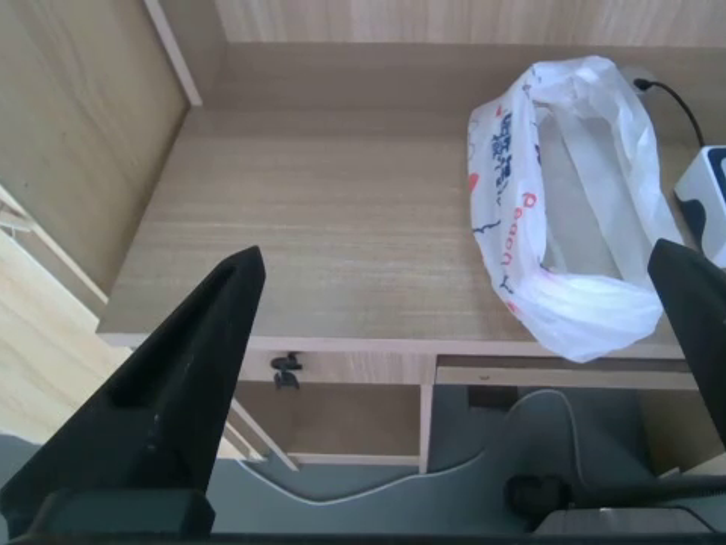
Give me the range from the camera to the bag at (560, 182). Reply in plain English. The depth of the bag at (560, 182) is 53.2cm.
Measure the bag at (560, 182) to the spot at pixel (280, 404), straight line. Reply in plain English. The 3D distance between the bag at (560, 182) and the spot at pixel (280, 404) comes to 62.6cm.
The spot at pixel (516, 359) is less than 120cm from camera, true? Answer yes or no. Yes
